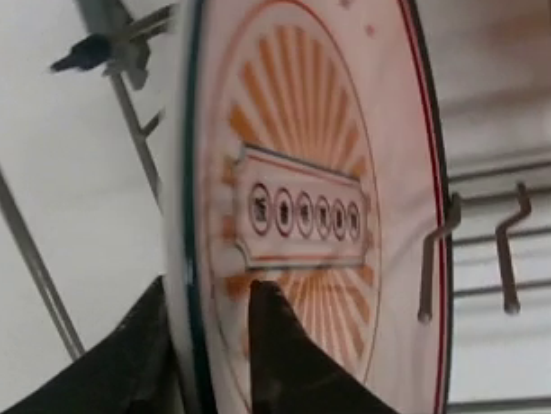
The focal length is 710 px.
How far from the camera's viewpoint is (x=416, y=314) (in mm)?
237

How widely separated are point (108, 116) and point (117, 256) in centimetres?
7.8

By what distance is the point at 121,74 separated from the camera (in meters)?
0.331

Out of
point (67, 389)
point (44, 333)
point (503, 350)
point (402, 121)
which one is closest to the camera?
point (67, 389)

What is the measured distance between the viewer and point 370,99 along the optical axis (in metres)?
0.211

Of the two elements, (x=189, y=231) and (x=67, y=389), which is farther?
(x=189, y=231)

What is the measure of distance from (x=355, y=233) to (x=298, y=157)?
0.040 meters

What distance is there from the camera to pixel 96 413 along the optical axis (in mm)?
76

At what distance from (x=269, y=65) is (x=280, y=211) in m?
0.033

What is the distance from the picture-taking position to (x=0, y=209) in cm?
38.0

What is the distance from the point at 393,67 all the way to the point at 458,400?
0.224m

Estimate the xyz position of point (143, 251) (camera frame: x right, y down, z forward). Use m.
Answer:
(-0.070, 0.023, 0.370)

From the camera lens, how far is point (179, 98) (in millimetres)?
116

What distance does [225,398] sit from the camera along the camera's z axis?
0.386ft

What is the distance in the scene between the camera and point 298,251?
6.70 inches

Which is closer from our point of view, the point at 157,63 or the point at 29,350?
the point at 157,63

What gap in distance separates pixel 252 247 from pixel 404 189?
0.097 metres

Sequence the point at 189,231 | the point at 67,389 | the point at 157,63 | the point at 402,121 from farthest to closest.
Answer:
the point at 157,63
the point at 402,121
the point at 189,231
the point at 67,389

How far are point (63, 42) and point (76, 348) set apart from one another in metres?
0.184

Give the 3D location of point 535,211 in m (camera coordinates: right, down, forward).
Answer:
(0.117, 0.002, 0.322)

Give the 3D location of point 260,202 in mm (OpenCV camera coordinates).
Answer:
(-3, -1, 154)

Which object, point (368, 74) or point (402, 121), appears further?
point (402, 121)

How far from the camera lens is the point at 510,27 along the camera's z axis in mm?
288
